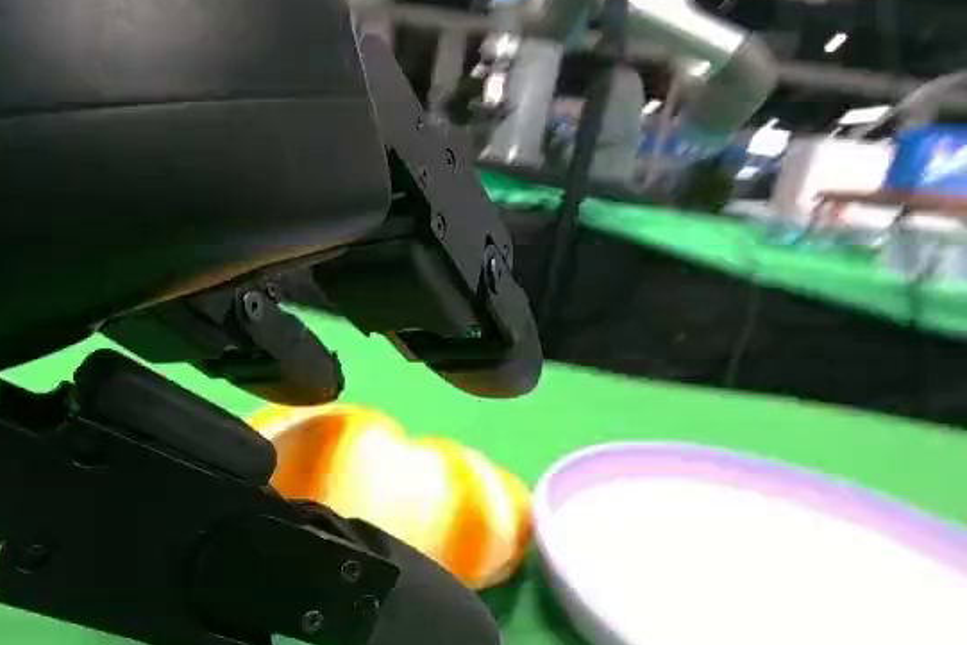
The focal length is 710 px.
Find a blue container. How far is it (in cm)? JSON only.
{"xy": [928, 165], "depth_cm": 83.6}
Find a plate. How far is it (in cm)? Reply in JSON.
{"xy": [782, 604], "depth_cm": 24.0}
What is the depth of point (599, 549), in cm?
25.5
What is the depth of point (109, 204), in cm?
5.9
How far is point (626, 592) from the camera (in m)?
0.23
